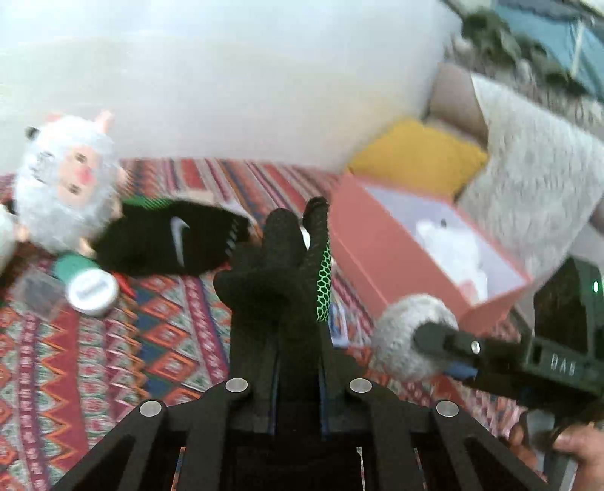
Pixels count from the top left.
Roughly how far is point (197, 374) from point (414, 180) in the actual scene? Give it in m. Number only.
0.752

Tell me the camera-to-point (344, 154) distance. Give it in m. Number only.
0.884

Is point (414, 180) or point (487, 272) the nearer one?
point (487, 272)

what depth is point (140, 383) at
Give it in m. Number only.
0.207

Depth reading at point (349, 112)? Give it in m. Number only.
0.790

